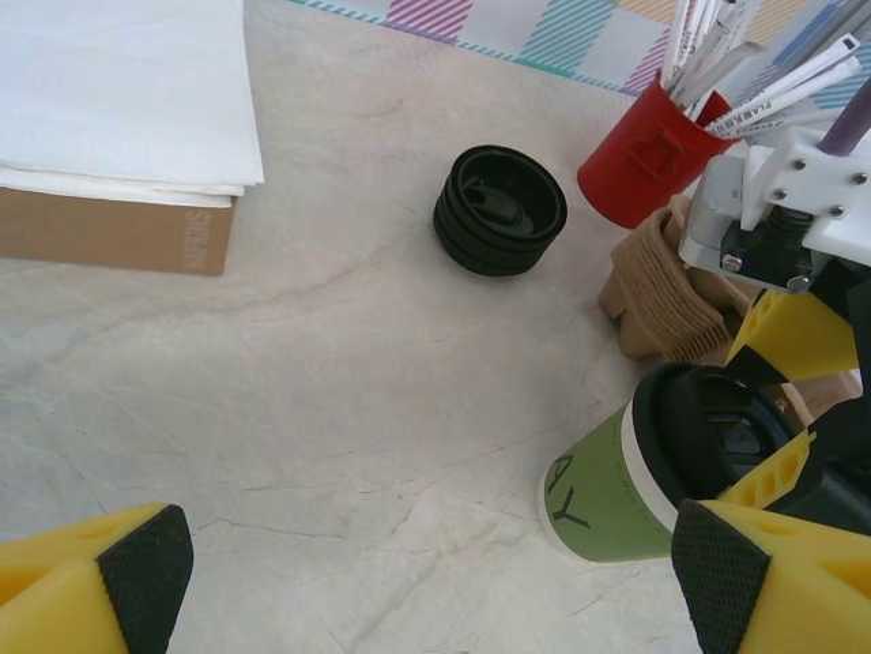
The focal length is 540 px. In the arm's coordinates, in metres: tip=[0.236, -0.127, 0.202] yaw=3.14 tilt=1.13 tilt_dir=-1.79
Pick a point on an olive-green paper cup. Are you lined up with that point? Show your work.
Olive-green paper cup: pixel (599, 497)
Going straight down, the gripper lands at: (257, 643)
Error right in the picture ≈ 0.144 m
Error up in the picture ≈ 0.061 m
Picture right, in the arm's axes = (cos(yaw), sin(yaw)) = (cos(3.14), sin(3.14)) = (-1.000, 0.002)
Picture up, in the arm's axes = (-sin(yaw), cos(yaw)) = (-0.002, -1.000)
Move = error right × picture right + error up × picture up = 0.144 × (-1.000, 0.002) + 0.061 × (-0.002, -1.000) = (-0.144, -0.061) m
New position = tip + move = (0.236, -0.127) + (-0.144, -0.061) = (0.092, -0.188) m
Distance to move = √((-0.144)² + (-0.061)²) = 0.156 m
Lined up (within 0.02 m)? 0.156 ≥ 0.02, so no
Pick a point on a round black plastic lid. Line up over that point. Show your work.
Round black plastic lid: pixel (716, 436)
Going straight down, the gripper lands at: (257, 643)
Error right in the picture ≈ 0.160 m
Error up in the picture ≈ 0.070 m
Picture right, in the arm's axes = (cos(yaw), sin(yaw)) = (cos(3.14), sin(3.14)) = (-1.000, 0.002)
Picture up, in the arm's axes = (-sin(yaw), cos(yaw)) = (-0.002, -1.000)
Move = error right × picture right + error up × picture up = 0.160 × (-1.000, 0.002) + 0.070 × (-0.002, -1.000) = (-0.160, -0.070) m
New position = tip + move = (0.236, -0.127) + (-0.160, -0.070) = (0.076, -0.197) m
Distance to move = √((-0.160)² + (-0.070)²) = 0.175 m
Already lined up (within 0.02 m)? 0.175 ≥ 0.02, so no
